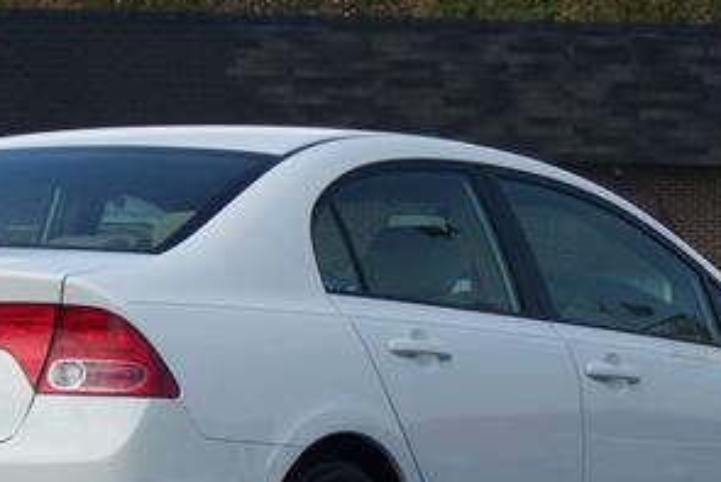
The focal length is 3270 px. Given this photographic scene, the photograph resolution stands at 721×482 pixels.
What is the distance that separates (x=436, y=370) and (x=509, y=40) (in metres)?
35.8

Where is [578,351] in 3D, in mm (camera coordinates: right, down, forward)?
(648, 328, 9775)

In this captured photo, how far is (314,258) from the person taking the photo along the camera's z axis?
9.06 m

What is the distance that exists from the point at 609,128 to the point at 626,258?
33725mm

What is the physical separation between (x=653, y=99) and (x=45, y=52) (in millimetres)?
8225

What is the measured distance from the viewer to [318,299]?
8977mm

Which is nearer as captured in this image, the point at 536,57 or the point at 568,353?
the point at 568,353

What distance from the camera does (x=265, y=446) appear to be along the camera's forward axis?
28.1ft

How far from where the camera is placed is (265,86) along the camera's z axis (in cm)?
4386

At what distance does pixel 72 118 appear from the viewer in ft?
141

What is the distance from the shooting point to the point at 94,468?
817 centimetres

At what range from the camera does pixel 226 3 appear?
6752cm

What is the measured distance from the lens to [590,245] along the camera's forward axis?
10.2 m

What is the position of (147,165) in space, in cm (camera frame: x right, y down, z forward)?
(-60, -21, 923)

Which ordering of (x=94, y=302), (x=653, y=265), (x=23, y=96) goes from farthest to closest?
(x=23, y=96)
(x=653, y=265)
(x=94, y=302)

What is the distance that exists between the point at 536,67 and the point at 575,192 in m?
34.3

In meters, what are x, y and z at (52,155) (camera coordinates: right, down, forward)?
(-0.89, -0.25, 9.39)

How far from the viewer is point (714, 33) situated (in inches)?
1784

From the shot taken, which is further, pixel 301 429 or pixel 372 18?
pixel 372 18

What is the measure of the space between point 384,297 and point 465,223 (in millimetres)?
592

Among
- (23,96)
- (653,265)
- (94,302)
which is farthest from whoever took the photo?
(23,96)

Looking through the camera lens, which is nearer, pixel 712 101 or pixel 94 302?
pixel 94 302

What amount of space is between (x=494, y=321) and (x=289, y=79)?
34.5 m
